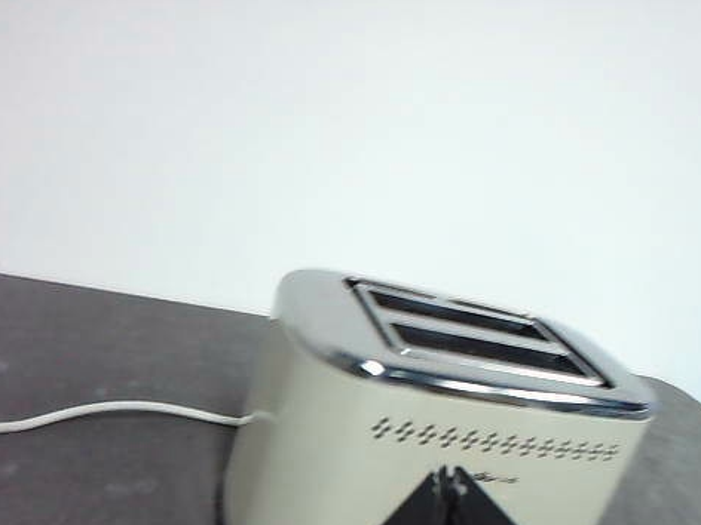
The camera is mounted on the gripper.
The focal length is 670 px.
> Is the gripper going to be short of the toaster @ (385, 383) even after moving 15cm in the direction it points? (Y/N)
Y
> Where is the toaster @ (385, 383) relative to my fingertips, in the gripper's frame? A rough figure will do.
3cm to the left, 6cm down, 20cm forward
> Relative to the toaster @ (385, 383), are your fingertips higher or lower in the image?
lower
